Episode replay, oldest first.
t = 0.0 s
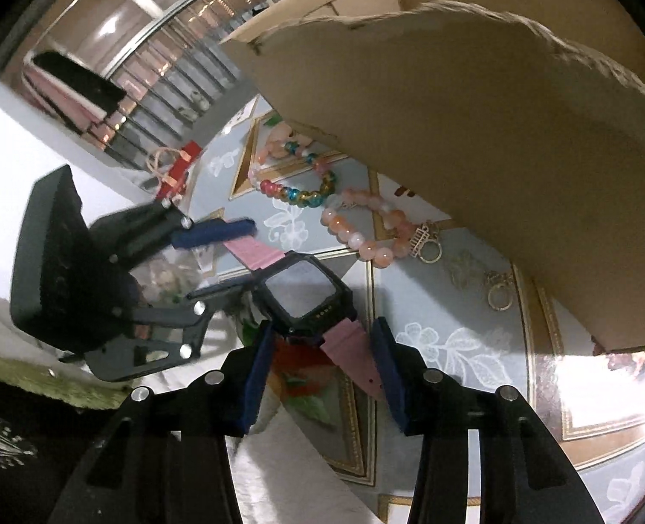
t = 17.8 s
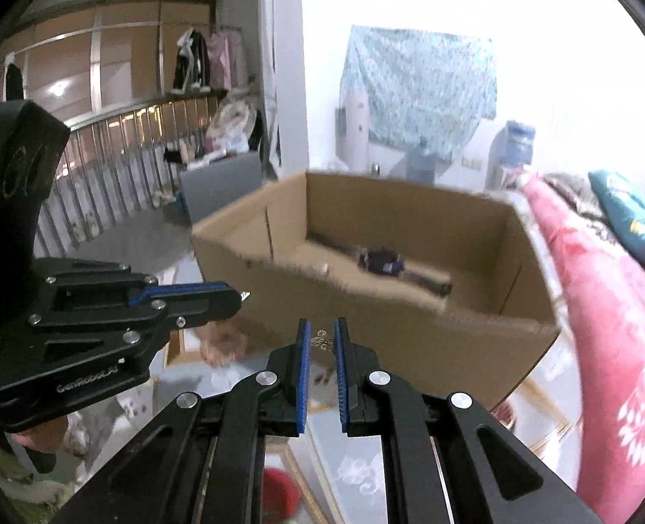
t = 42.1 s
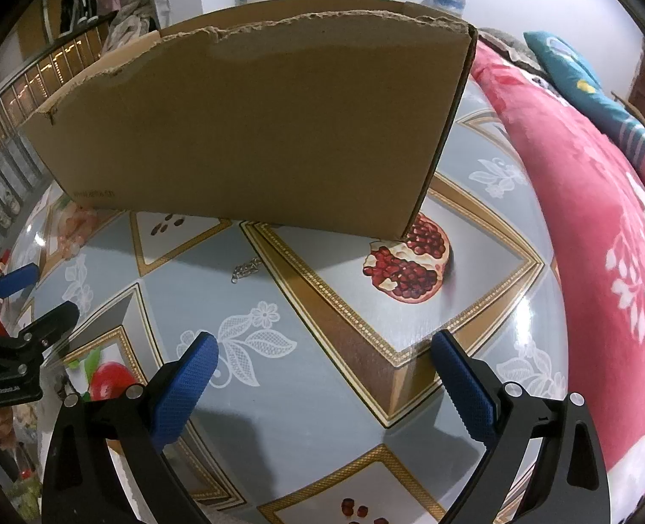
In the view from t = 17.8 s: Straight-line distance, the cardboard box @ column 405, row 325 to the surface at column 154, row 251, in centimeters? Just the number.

168.9

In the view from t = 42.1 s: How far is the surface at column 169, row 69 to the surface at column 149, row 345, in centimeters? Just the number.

13.0

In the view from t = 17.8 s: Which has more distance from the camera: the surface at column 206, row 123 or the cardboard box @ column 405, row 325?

surface at column 206, row 123

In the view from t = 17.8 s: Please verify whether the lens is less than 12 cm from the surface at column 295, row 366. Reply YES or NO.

YES.

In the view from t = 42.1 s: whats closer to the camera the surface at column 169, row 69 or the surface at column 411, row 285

surface at column 169, row 69

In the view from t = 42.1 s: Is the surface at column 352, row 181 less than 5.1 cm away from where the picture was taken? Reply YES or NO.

NO.

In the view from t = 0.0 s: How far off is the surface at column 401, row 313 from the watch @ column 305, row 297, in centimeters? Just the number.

5.2

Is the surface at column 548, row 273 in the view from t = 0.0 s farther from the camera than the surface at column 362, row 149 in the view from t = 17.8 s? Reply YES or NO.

NO.

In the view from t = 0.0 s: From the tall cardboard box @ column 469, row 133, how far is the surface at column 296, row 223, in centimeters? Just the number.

14.1

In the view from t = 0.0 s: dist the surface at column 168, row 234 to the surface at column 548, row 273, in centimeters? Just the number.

23.6

